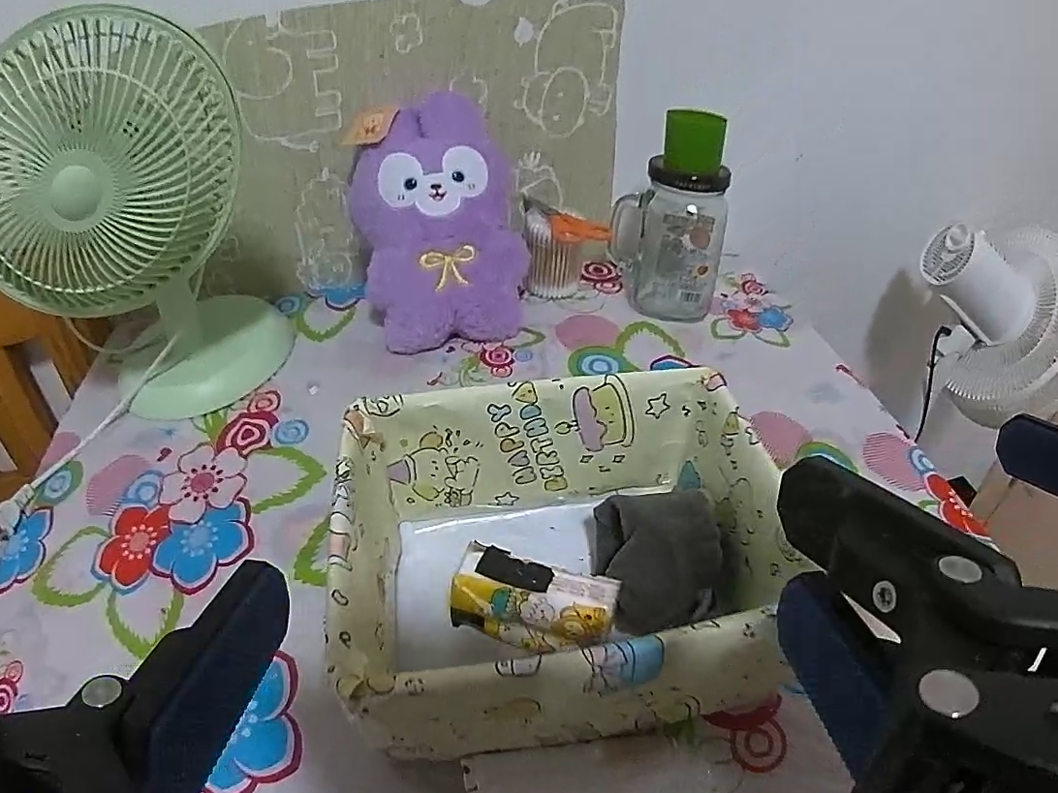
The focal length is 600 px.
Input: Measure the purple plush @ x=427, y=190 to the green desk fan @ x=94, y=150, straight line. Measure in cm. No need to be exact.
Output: roughly 26 cm
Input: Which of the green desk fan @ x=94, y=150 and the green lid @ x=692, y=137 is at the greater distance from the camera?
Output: The green lid, it's more distant.
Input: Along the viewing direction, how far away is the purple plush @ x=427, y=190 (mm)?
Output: Looks like 455 mm.
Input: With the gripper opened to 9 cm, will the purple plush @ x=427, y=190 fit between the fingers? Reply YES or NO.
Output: NO.
